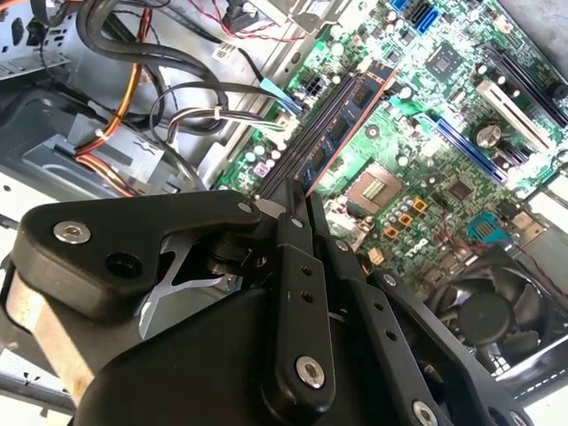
Between the point at (461, 393) and the point at (351, 28), the greater distance from the camera belongs to the point at (351, 28).
In this image, the depth of the point at (287, 118) is roughly 269 millimetres.
Out of the point at (65, 149) and the point at (297, 351), the one further from the camera is the point at (65, 149).
The Euclidean distance from the point at (521, 24) to the point at (351, 28) measures 124 millimetres.
From the lens, the point at (182, 35) is about 262 millimetres away.
